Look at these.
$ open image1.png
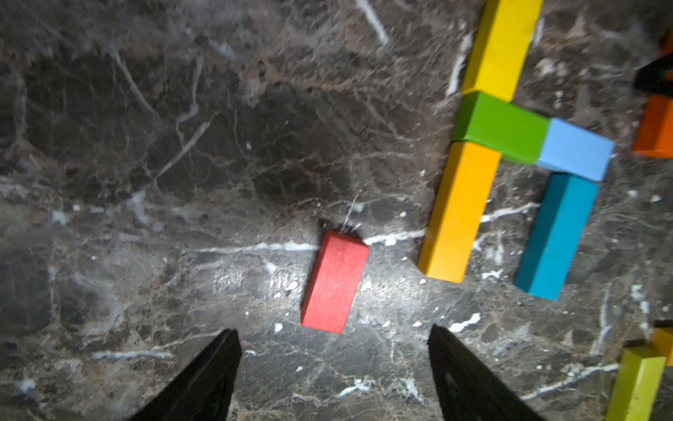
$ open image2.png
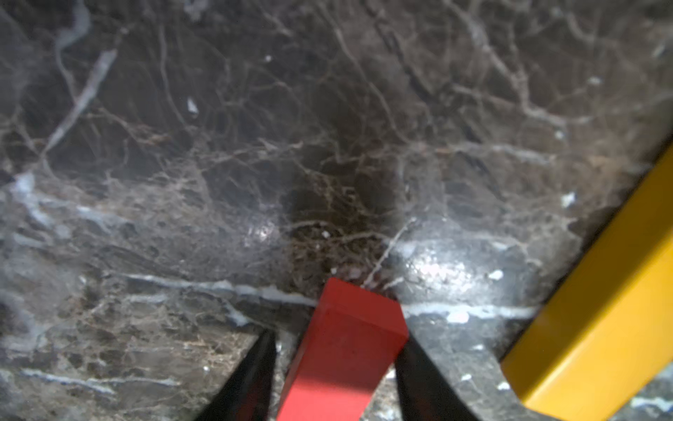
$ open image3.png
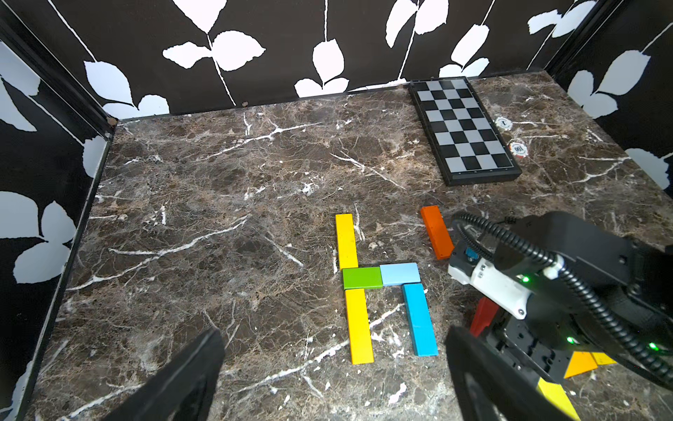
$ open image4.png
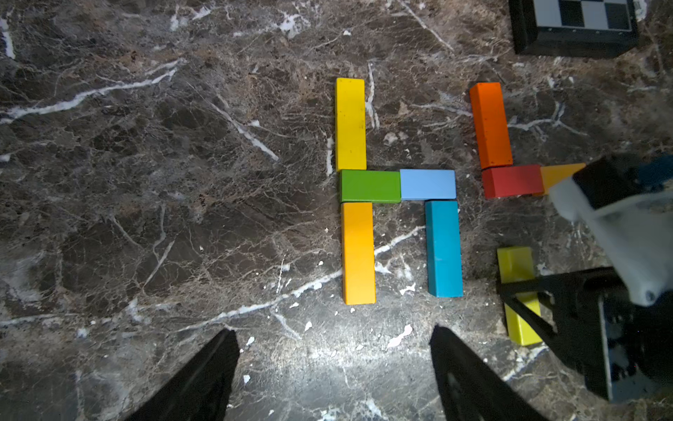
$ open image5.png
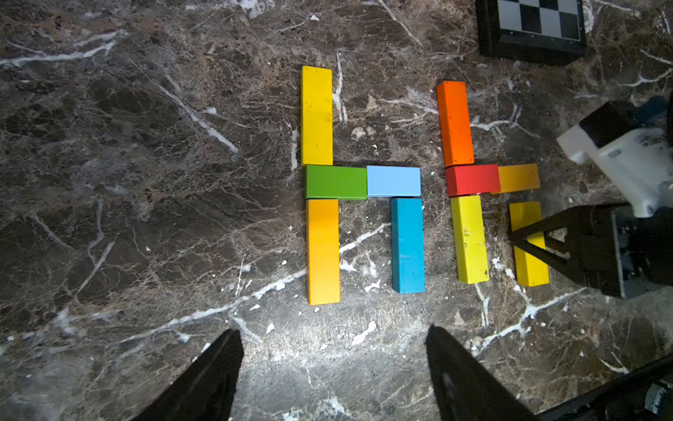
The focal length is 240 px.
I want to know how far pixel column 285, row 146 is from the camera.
23.3 centimeters
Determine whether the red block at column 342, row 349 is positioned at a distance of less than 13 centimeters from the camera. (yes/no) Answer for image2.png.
yes
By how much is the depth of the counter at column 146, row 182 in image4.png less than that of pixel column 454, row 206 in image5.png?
4.3 centimeters
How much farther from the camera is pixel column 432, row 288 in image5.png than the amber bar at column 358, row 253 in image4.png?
3.4 centimeters
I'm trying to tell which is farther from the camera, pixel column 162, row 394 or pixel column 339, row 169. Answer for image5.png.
pixel column 339, row 169
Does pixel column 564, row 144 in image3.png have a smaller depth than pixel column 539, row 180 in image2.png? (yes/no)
no
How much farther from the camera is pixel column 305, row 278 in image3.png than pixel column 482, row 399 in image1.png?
31.9 centimeters
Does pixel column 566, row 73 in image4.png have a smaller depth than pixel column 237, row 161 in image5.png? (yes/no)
no
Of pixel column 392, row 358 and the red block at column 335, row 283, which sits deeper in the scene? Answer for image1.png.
pixel column 392, row 358
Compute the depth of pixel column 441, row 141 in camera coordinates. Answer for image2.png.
7.1 centimeters
